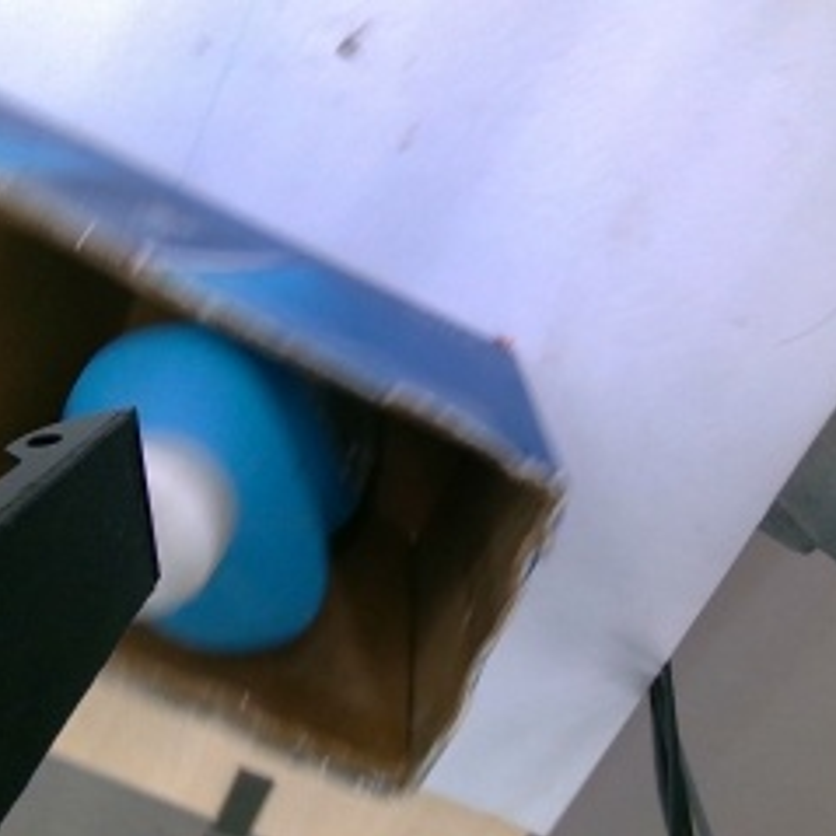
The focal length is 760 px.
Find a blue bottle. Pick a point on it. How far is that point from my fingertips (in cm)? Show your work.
Where the fingertips would meet: at (509, 470), depth ≈ 11.4 cm
Blue bottle: at (250, 480), depth ≈ 16.3 cm
Ahead = object depth − fingertip depth = 16.3 − 11.4 = 4.9 cm
Right of the fingertips ≈ -5.1 cm
Down from the fingertips ≈ 0.6 cm
Straight-line distance = √(ahead² + right² + down²) = √(4.9² + (-5.1)² + 0.6²) = 7.1 cm
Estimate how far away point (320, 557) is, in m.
0.18
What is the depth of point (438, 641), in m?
0.23
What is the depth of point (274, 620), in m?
0.18
